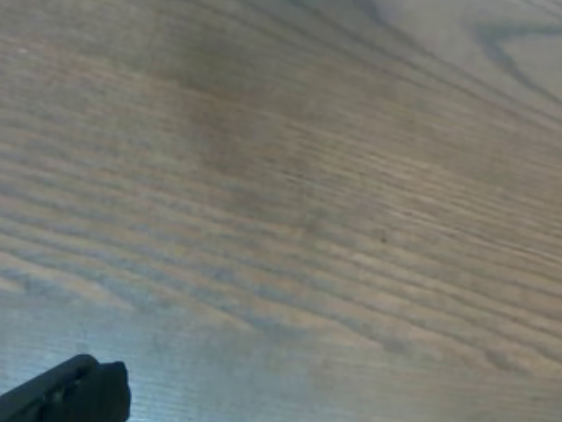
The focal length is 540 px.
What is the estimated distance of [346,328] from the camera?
1.172 feet

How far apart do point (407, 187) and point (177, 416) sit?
8.27 inches

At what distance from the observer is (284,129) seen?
363 millimetres

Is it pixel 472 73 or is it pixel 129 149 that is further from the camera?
pixel 472 73

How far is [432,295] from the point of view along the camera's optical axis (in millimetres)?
371

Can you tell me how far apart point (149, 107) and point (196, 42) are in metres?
0.05

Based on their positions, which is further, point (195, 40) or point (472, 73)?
point (472, 73)

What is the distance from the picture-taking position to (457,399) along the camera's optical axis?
0.37 metres

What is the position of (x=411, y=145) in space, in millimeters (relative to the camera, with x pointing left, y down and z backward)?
(-95, -47, -380)

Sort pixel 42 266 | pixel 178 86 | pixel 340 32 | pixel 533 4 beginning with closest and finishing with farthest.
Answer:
pixel 42 266 → pixel 178 86 → pixel 340 32 → pixel 533 4

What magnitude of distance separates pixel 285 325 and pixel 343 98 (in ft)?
0.53

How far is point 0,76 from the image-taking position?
336 millimetres

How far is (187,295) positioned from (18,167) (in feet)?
0.40

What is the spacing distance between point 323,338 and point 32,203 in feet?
0.63

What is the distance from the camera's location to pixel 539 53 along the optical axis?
40.9 centimetres

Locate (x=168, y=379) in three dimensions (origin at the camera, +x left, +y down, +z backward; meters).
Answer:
(0.065, 0.101, -0.335)

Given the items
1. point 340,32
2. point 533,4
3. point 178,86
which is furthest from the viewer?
point 533,4

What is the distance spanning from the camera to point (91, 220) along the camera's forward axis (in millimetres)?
337

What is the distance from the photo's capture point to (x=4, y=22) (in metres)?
0.34

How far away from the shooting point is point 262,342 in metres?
0.35

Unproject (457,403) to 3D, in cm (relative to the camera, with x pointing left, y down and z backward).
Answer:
(-12.4, 13.6, -36.6)

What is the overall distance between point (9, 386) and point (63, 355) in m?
0.03

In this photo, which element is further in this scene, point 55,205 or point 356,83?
point 356,83
